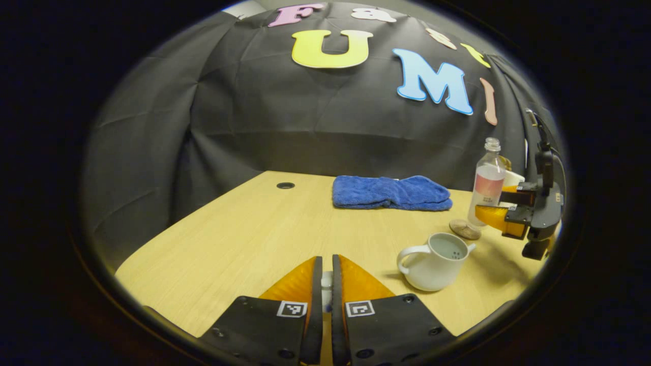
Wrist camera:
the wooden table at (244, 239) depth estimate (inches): 9.9
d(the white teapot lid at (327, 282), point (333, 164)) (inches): 21.4
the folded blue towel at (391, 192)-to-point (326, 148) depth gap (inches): 6.4
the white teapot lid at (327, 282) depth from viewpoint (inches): 3.7
